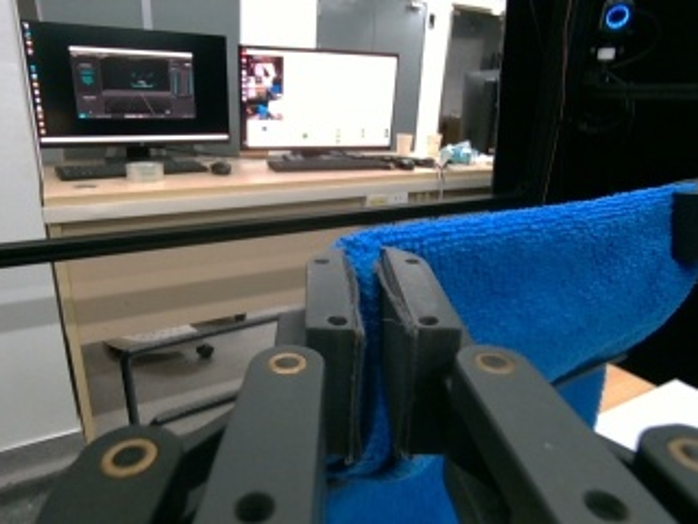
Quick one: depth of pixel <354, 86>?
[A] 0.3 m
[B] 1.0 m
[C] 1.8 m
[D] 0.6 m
[C] 1.8 m
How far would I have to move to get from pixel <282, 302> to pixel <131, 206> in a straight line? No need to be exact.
0.6 m
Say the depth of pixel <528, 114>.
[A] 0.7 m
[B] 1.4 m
[B] 1.4 m
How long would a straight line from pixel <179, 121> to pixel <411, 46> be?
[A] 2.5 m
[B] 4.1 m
[B] 4.1 m
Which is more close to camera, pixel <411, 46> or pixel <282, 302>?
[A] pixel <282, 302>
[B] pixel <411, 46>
[A] pixel <282, 302>
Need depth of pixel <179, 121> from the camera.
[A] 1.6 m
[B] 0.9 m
[A] 1.6 m
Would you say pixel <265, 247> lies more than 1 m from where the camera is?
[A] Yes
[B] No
[A] Yes
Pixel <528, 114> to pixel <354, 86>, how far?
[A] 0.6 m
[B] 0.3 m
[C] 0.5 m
[A] 0.6 m
